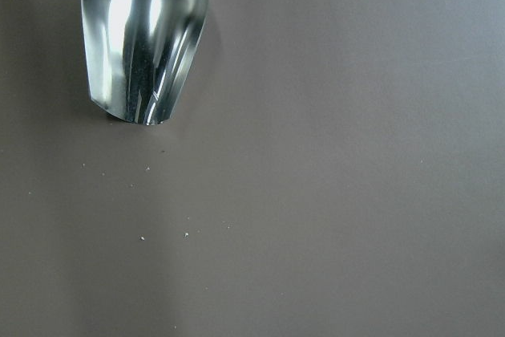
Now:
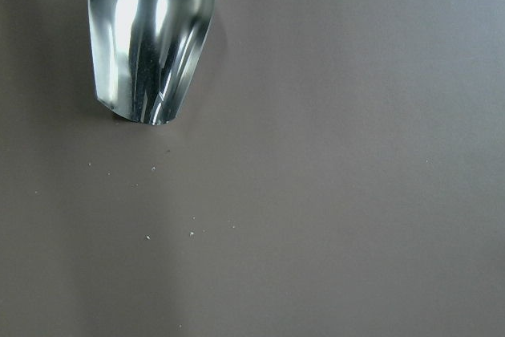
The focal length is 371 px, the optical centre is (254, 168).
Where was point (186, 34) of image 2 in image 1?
[180, 34]
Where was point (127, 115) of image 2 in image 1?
[121, 116]
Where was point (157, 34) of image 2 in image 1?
[151, 34]
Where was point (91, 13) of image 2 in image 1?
[84, 12]
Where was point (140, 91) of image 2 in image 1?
[134, 91]
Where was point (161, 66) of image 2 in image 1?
[155, 66]
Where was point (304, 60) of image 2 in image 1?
[298, 60]
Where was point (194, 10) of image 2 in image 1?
[188, 9]
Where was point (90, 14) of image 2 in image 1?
[84, 14]
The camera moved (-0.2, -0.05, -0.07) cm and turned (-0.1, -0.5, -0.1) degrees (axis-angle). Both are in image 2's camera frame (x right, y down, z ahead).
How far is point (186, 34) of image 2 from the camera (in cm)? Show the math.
Match in image 1: (180, 34)
Lens distortion: small
Without the rotation = (180, 34) rotated by (0.1, 0.5, 0.1) degrees = (184, 33)
Disparity in x = 184 − 186 = -2 px, too small to triangulate
Depth ≈ 29.3 cm
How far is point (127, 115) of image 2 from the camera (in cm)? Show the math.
Match in image 1: (121, 116)
Lens distortion: small
Without the rotation = (121, 116) rotated by (0.1, 0.5, 0.1) degrees = (125, 115)
Disparity in x = 125 − 127 = -2 px, too small to triangulate
Depth ≈ 31.3 cm
